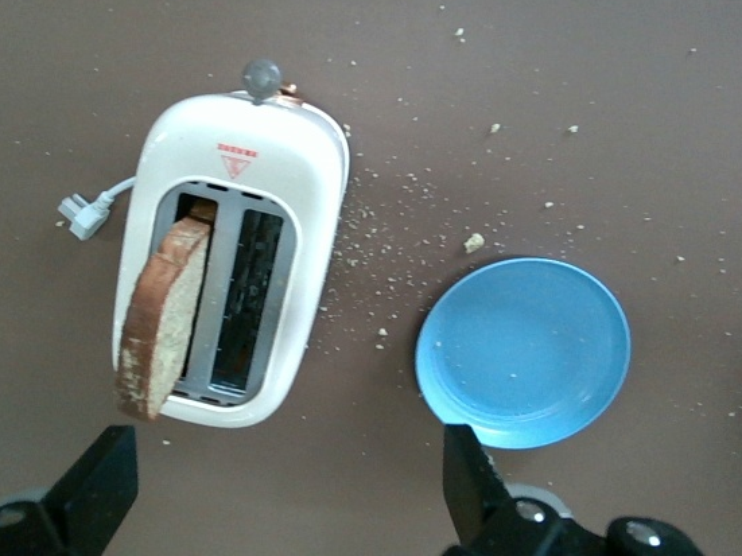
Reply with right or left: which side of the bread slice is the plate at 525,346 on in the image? right
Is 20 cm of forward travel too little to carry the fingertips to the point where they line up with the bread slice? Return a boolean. false
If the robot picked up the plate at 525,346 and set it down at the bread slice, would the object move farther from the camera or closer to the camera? closer
